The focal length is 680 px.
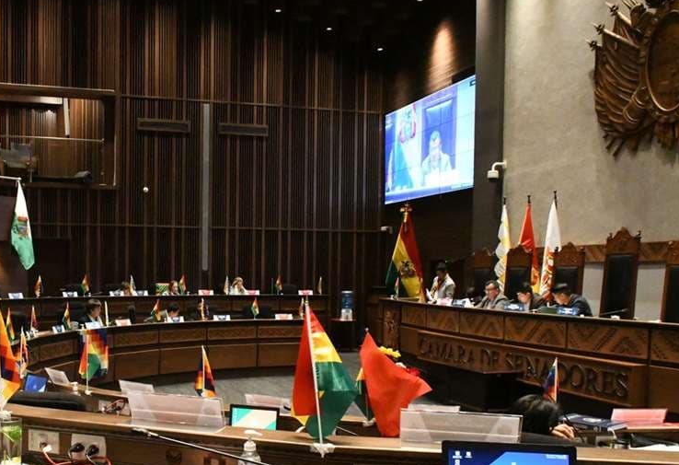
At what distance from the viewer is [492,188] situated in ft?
34.9

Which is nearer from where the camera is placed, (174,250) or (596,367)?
(596,367)

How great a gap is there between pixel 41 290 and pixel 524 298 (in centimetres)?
963

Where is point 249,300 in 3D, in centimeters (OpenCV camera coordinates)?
(-161, 122, 1228)

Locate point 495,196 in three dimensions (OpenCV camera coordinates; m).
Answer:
(2.42, -0.56, 10.59)

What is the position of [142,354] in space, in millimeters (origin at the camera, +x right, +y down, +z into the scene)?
(-2640, 1637, 9143)

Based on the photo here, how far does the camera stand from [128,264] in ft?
44.1

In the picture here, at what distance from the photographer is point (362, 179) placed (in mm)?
15067

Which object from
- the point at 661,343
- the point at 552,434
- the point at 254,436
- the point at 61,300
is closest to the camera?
the point at 254,436

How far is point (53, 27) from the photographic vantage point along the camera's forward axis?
13.1 m

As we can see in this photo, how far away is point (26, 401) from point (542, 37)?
880 cm

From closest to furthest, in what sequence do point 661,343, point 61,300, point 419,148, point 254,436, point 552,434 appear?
point 254,436 → point 552,434 → point 661,343 → point 61,300 → point 419,148

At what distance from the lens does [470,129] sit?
37.5ft

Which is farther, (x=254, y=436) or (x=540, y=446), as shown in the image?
(x=254, y=436)

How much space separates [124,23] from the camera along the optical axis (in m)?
13.6

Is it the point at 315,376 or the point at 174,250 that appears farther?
the point at 174,250

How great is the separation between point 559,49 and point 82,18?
30.0 ft

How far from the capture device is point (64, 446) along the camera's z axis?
2421 millimetres

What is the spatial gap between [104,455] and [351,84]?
13381mm

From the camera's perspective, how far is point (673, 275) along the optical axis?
6.00m

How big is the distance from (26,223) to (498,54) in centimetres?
746

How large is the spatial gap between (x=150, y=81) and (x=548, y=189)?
830 centimetres

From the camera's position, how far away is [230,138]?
14279 millimetres
